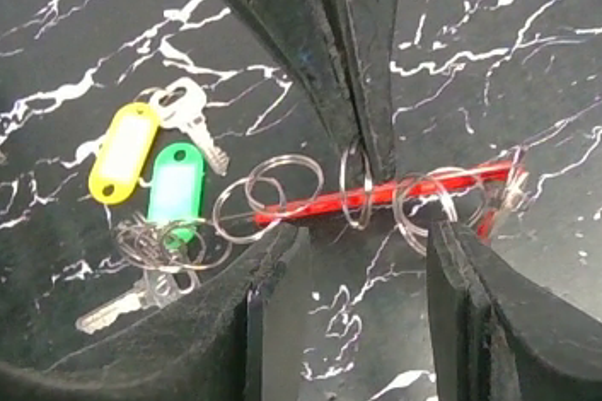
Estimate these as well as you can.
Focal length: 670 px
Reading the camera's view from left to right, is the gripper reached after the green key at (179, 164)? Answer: yes
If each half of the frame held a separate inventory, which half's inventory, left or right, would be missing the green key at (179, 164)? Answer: right
